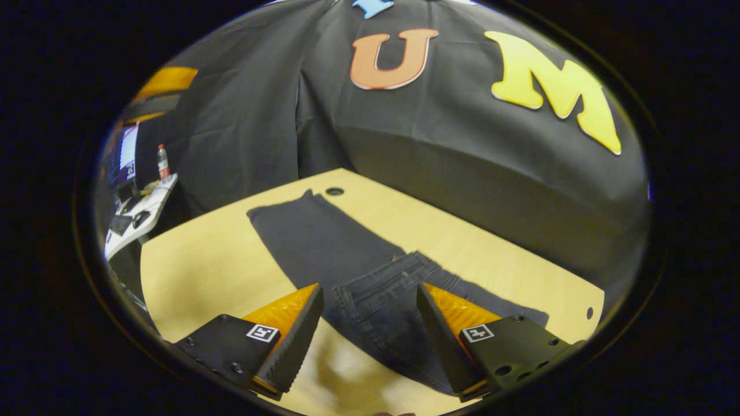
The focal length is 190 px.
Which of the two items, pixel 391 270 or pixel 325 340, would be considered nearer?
pixel 325 340

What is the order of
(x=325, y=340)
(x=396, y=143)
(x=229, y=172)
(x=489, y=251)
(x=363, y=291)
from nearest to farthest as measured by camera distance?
(x=325, y=340)
(x=363, y=291)
(x=489, y=251)
(x=396, y=143)
(x=229, y=172)

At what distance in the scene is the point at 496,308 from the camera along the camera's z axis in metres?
0.204

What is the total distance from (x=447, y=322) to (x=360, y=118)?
598mm

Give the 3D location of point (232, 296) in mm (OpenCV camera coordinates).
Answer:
(-214, 146, 199)

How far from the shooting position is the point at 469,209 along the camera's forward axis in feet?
1.407

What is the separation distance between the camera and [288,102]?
0.611 meters

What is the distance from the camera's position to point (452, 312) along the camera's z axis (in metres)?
0.093

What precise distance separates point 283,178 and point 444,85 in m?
0.763

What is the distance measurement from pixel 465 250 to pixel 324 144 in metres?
0.648

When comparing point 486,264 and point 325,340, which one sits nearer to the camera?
point 325,340

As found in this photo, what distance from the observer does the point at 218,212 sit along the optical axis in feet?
1.230

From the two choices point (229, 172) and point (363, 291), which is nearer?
point (363, 291)

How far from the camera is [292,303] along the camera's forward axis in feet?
0.353

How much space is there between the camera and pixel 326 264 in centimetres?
28.7

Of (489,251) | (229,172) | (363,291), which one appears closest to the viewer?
(363,291)

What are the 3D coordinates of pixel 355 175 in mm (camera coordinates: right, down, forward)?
(-54, -152, 651)

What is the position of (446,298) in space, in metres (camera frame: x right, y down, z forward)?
(0.056, 0.071, 0.114)

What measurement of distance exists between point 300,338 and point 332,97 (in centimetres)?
73.5

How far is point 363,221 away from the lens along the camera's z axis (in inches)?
16.39

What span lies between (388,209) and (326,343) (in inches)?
14.54

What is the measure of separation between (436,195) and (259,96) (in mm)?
845

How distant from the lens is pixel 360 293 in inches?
9.30
